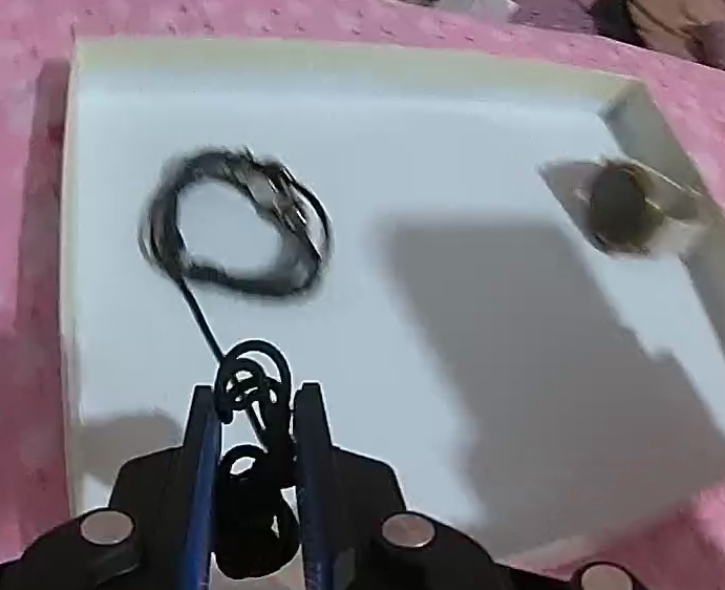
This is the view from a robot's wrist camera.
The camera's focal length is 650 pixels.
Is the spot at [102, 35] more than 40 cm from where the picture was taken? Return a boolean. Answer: False
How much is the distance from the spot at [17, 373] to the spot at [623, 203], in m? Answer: Around 0.283 m.
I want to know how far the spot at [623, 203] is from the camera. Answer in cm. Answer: Roughly 30.8 cm from the viewpoint.
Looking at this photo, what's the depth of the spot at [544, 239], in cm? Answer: Roughly 31.6 cm.
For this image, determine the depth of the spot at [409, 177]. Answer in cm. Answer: It's roughly 30.9 cm from the lens.
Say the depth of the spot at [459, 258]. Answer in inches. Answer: Roughly 11.5 in.
